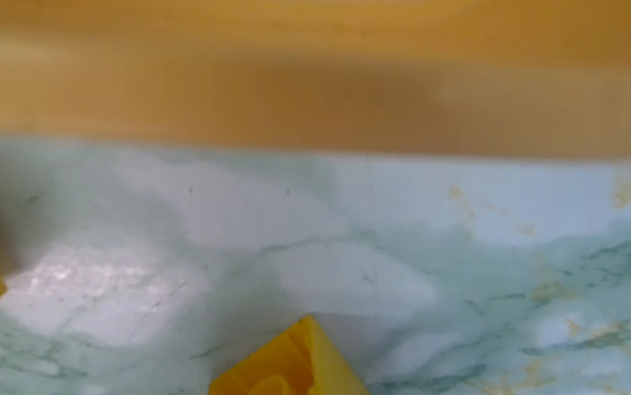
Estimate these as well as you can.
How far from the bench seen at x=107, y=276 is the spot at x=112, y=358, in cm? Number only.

2.1

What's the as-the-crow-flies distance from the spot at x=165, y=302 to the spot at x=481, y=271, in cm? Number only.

7.7

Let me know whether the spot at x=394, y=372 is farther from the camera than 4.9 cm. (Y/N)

Y

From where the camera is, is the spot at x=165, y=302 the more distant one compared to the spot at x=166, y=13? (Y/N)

Y

